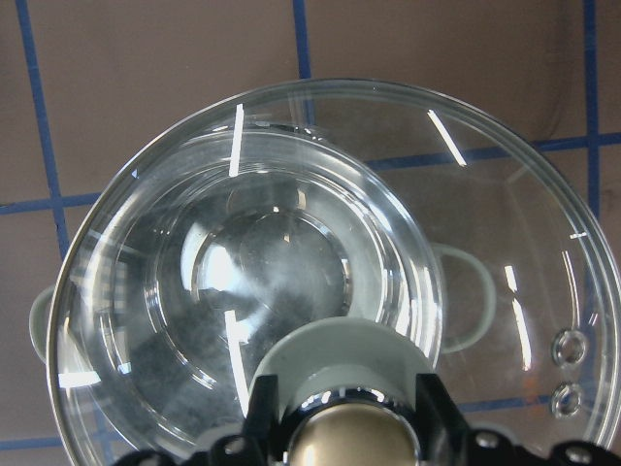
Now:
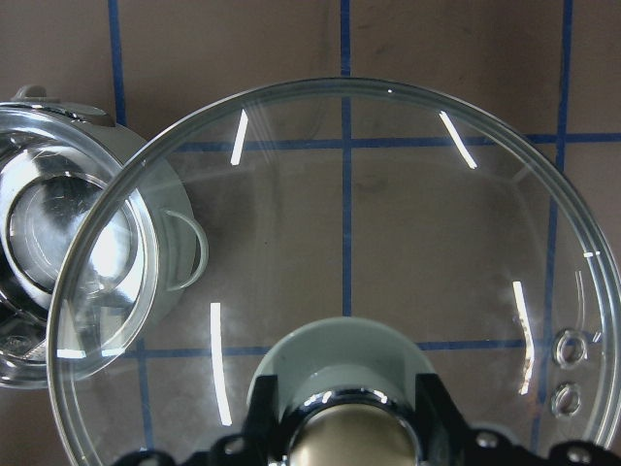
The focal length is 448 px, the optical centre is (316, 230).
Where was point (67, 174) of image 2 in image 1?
[268, 210]
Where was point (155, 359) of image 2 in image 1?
hidden
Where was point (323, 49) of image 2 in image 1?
[562, 25]
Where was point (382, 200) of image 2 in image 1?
out of view
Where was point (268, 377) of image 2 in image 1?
on the gripper
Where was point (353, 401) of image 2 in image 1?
moved
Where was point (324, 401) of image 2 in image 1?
moved
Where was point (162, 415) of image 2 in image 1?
out of view
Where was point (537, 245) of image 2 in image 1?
out of view
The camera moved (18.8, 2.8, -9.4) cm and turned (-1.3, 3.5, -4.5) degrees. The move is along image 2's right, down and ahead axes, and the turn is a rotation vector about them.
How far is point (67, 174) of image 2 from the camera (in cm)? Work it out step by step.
Match in image 1: (268, 210)
Lens distortion: small
Corrected for the turn = (268, 210) rotated by (1.3, -3.5, 4.5) degrees = (242, 195)
Parallax in x = 242 - 67 = 175 px
Pixels from centre = 242 - 316 = -74 px
Depth = (focal length × move right - pixels from centre × move ahead) / parallax = (448 × 18.8 - (-74) × (-9.4)) / 175 = (8422.4 - 695.6) / 175 = 7726.8 / 175 = 44.2 cm
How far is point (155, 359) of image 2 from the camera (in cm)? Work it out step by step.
Match in image 1: hidden, so can't triangulate
Estimated depth ≈ 43.2 cm
